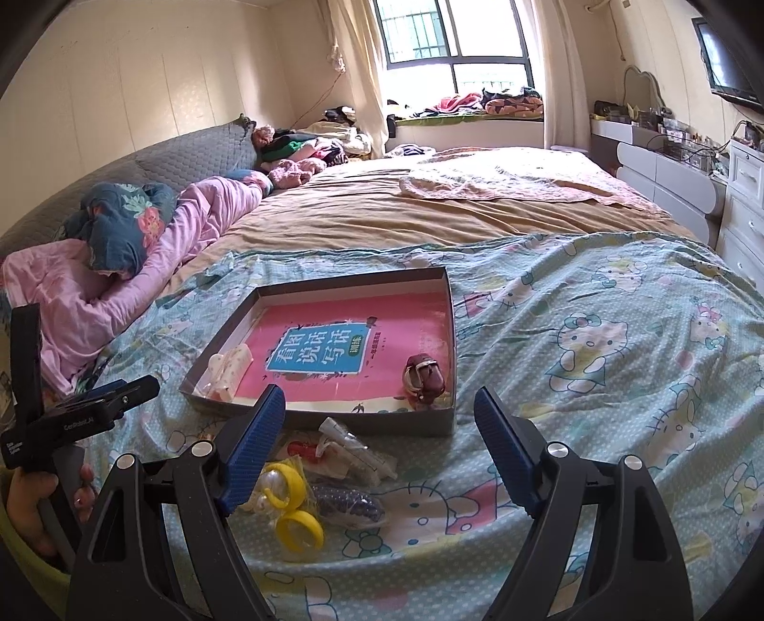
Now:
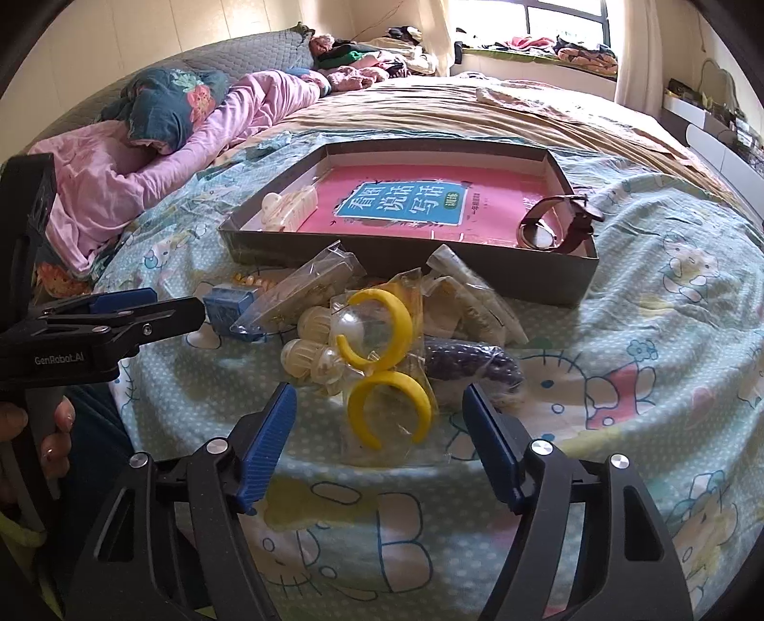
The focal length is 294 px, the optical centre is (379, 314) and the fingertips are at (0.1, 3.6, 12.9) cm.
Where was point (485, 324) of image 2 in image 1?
[363, 469]
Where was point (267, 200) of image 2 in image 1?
[212, 362]
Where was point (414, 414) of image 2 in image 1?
[312, 537]
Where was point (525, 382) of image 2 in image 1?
[387, 512]
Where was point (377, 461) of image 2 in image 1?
[302, 559]
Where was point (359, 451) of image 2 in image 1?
[289, 554]
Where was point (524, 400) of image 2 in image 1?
[389, 522]
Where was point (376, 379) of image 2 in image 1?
[287, 517]
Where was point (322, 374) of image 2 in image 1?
[261, 509]
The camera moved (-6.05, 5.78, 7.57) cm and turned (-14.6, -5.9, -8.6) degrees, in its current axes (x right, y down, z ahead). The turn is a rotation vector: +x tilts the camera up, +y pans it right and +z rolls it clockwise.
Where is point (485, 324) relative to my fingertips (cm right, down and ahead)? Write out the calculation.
In image 1: (363, 469)
Lens distortion: too large to triangulate
Depth by eye ≈ 15.0 cm
Right of the camera ≈ 5.7 cm
Down from the camera ≈ 0.5 cm
Offset = (right, down, depth) - fingertips = (5.7, 0.5, 15.0) - (0.1, 3.6, 12.9) = (5.6, -3.1, 2.1) cm
Between the fingers? no
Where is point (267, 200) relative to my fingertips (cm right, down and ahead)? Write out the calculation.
In image 1: (212, 362)
Lens distortion: too large to triangulate
Depth by eye ≈ 25.6 cm
Right of the camera ≈ -10.9 cm
Down from the camera ≈ -11.0 cm
Offset = (right, down, depth) - fingertips = (-10.9, -11.0, 25.6) - (0.1, 3.6, 12.9) = (-11.0, -14.6, 12.7) cm
Between the fingers? no
